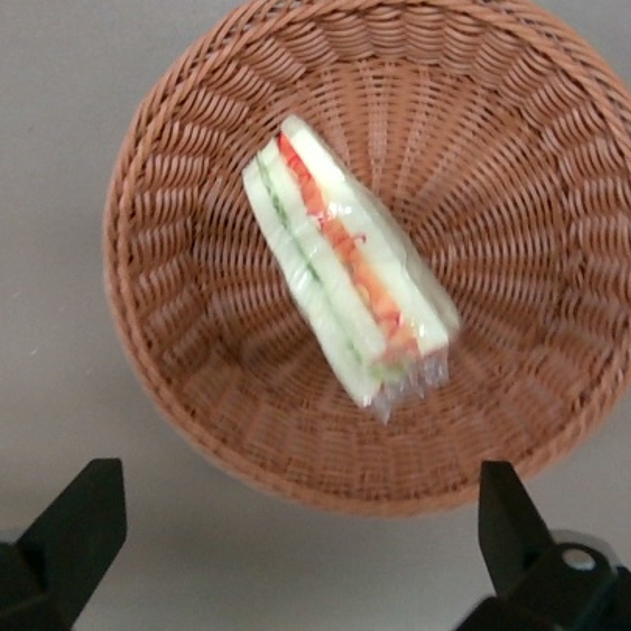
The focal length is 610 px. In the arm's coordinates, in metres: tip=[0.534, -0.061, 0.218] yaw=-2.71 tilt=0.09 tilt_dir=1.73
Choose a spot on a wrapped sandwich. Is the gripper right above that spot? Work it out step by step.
Wrapped sandwich: pixel (348, 264)
Spot straight below the gripper: (327, 342)
Error right in the image ≈ 0.009 m
Error up in the image ≈ 0.031 m
Image right, in the arm's axes = (cos(yaw), sin(yaw)) = (cos(-2.71), sin(-2.71)) = (-0.908, -0.418)
Image up, in the arm's axes = (-sin(yaw), cos(yaw)) = (0.418, -0.908)
Move = error right · image right + error up · image up = 0.009 · (-0.908, -0.418) + 0.031 · (0.418, -0.908) = (0.005, -0.032) m
Goal = tip + move = (0.534, -0.061) + (0.005, -0.032) = (0.539, -0.093) m
Length of the move = √(0.005² + (-0.032)²) = 0.032 m
Lined up (within 0.02 m)? 0.032 ≥ 0.02, so no
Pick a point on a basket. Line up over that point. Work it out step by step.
Basket: pixel (533, 206)
Spot straight below the gripper: (327, 342)
Error right in the image ≈ 0.113 m
Error up in the image ≈ 0.043 m
Image right, in the arm's axes = (cos(yaw), sin(yaw)) = (cos(-2.71), sin(-2.71)) = (-0.908, -0.418)
Image up, in the arm's axes = (-sin(yaw), cos(yaw)) = (0.418, -0.908)
Move = error right · image right + error up · image up = 0.113 · (-0.908, -0.418) + 0.043 · (0.418, -0.908) = (-0.085, -0.086) m
Goal = tip + move = (0.534, -0.061) + (-0.085, -0.086) = (0.449, -0.147) m
Length of the move = √((-0.085)² + (-0.086)²) = 0.121 m
Lined up to begin with (within 0.02 m)? 0.121 ≥ 0.02, so no
